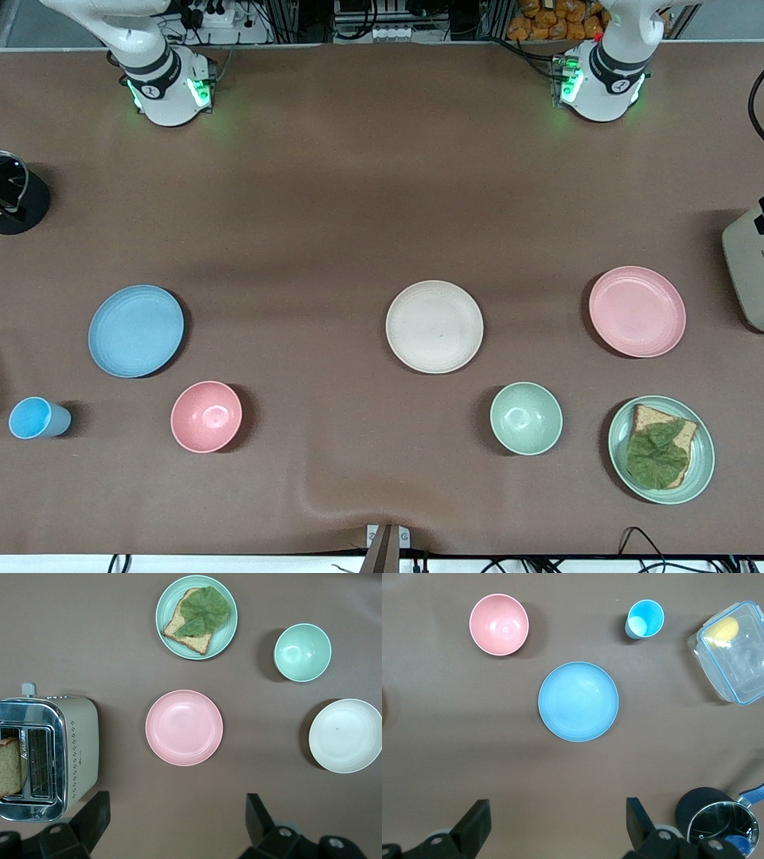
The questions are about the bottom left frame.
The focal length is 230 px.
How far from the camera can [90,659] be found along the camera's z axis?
595 millimetres

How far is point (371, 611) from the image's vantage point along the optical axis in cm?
58.2

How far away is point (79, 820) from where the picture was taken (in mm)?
115

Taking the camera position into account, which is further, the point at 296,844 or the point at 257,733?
the point at 257,733

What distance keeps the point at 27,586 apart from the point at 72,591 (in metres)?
0.111

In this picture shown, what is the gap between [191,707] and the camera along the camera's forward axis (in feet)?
1.993

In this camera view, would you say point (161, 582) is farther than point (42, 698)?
Yes

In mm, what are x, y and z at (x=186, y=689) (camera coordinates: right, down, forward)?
(-15, -78, 605)

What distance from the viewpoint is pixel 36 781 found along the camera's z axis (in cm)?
46.3

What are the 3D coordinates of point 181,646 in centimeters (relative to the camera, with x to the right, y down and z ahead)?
(-2.8, -18.0, 58.2)

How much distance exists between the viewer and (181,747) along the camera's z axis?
2.034 ft

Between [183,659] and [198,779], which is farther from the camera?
[198,779]

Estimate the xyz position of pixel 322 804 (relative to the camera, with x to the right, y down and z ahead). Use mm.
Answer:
(363, 242, 641)

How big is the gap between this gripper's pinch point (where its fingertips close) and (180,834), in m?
0.558

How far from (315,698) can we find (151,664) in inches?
17.25

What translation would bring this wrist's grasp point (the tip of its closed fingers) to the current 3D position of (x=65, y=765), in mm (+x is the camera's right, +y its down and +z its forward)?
(-238, 29, 284)

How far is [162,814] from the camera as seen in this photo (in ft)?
2.121

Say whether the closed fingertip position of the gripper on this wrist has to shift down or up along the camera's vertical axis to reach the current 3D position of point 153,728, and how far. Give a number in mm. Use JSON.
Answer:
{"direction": "up", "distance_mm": 35}

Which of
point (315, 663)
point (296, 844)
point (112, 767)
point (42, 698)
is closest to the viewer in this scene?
point (296, 844)

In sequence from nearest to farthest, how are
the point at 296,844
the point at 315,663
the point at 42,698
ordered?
the point at 296,844 → the point at 42,698 → the point at 315,663

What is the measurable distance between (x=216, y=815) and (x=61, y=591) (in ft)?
2.342

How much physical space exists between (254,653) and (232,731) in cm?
20.9

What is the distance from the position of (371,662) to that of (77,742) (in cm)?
74.4

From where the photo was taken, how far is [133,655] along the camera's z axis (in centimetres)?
59.4

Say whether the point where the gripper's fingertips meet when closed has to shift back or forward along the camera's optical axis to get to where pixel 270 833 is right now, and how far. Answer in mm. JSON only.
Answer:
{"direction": "back", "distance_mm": 56}

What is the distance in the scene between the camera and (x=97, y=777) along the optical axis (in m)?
0.618

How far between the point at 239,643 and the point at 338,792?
1.614ft
